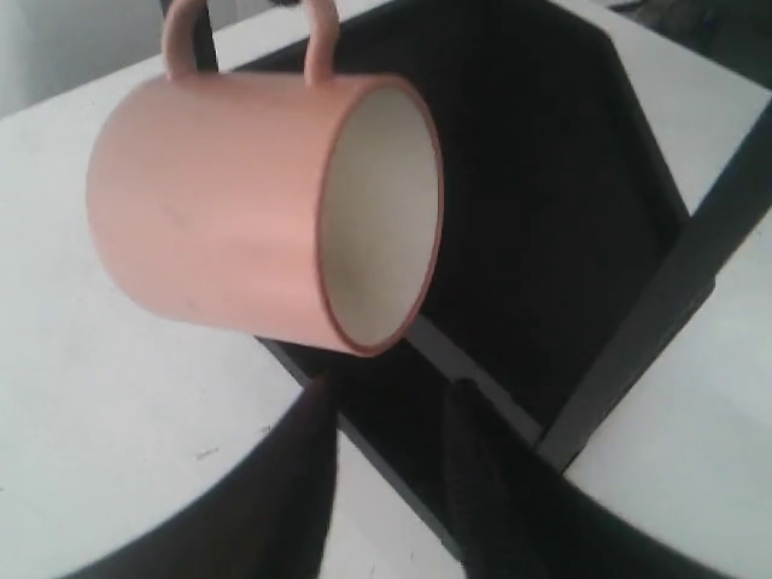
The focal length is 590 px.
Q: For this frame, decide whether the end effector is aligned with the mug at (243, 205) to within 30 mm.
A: no
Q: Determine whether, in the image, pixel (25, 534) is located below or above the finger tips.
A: below
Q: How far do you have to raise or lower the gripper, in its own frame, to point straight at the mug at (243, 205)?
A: 30 mm up
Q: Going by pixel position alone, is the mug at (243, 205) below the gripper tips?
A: no
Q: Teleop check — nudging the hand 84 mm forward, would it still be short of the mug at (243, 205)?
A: no
